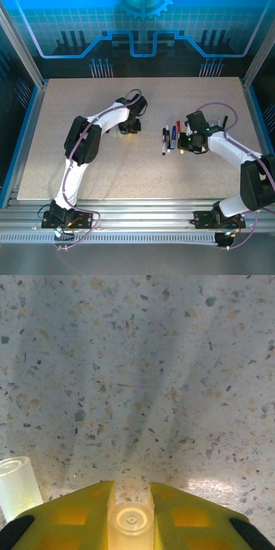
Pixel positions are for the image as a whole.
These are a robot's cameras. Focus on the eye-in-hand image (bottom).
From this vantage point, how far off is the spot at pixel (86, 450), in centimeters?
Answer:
Looks like 9.2 centimeters.
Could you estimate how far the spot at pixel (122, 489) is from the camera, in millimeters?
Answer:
Maybe 97 millimeters.
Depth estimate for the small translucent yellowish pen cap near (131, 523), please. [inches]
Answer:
Depth: 3.4 inches.
